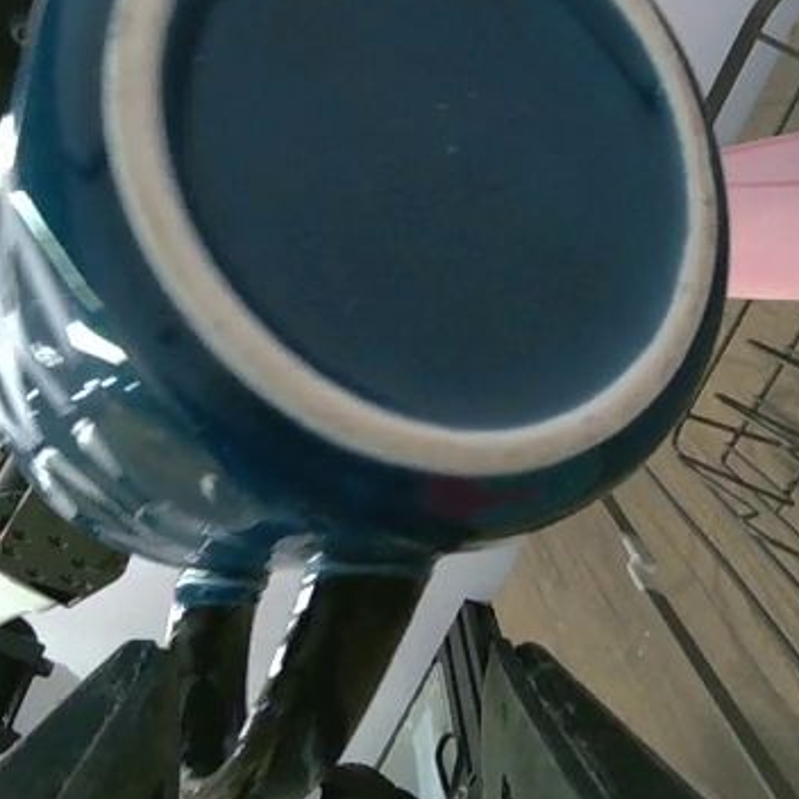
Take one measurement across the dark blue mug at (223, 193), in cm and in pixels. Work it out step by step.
True size ≈ 6.9 cm
Edge pixels: (38, 4), (547, 523)
Size in pixels = √((547 − 38)² + (523 − 4)²) = 727 px
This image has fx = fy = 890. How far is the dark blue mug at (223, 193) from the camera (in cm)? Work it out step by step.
Distance from the camera = focal length × true size / size in pixels = 890 × 6.9 / 727 = 8.4 cm
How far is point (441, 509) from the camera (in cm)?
8.3
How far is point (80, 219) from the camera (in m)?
0.076
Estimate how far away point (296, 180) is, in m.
0.085
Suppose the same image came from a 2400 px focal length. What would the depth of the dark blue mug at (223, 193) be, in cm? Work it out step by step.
Distance from the camera = focal length × true size / size in pixels = 2400 × 6.9 / 727 = 22.8 cm
